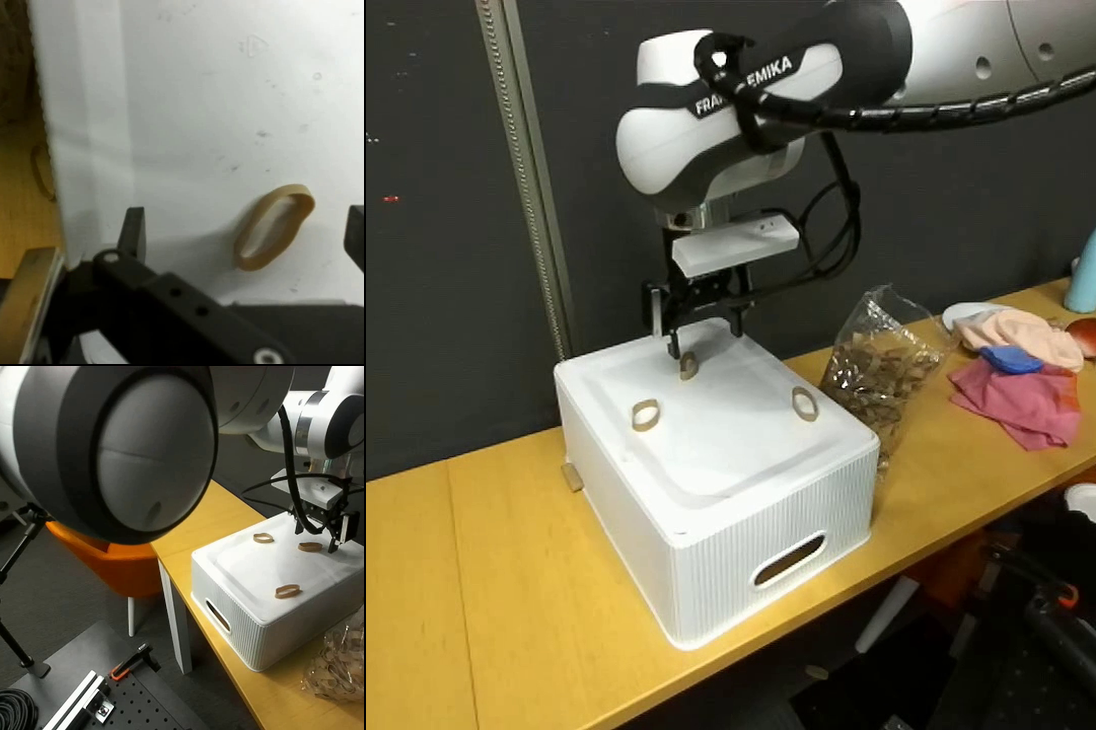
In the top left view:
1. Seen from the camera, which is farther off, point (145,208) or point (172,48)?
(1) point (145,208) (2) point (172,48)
1
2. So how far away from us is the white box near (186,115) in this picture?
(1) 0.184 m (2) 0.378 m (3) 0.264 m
1
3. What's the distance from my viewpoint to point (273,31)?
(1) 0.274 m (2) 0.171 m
2
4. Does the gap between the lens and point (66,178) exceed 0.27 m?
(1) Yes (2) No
2
